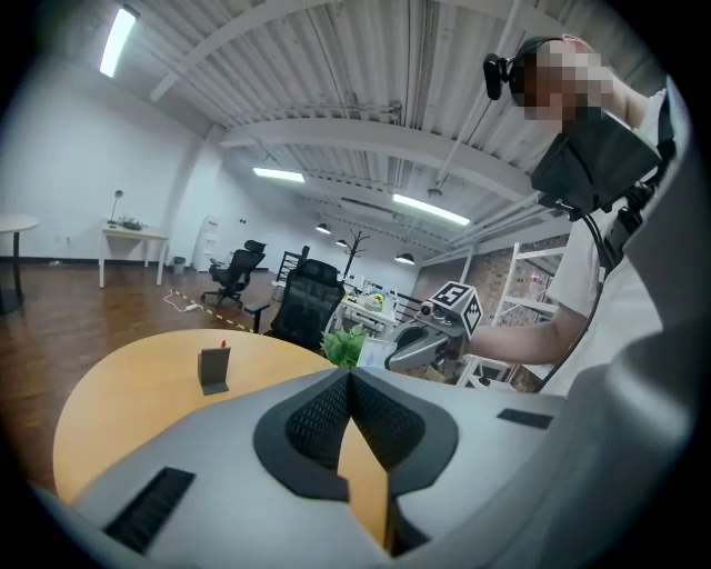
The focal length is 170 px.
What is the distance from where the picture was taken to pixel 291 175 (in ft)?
8.550

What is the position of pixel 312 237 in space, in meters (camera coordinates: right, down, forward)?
(-1.258, -1.388, 5.342)

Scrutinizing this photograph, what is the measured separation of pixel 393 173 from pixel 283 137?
6.455 ft

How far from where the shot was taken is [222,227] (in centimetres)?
347.2

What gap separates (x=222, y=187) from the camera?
3.022 meters

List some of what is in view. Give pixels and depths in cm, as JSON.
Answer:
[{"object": "stand", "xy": [213, 369], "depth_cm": 37.1}]

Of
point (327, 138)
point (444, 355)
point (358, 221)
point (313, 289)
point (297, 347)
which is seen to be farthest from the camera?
point (358, 221)

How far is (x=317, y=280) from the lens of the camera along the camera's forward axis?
141.7 cm

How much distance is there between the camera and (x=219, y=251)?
3613 mm

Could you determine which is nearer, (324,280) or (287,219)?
(324,280)

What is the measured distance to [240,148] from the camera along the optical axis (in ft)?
9.132

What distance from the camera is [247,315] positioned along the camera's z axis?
7.486 ft

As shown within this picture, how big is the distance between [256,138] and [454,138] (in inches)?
113.81

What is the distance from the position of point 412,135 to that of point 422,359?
2.354m

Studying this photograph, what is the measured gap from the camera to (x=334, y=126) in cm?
174.0

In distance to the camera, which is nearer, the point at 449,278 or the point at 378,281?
the point at 449,278

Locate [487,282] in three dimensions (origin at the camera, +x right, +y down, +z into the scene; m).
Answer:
(2.518, 0.065, 2.599)

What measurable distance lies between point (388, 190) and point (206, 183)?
385.0cm
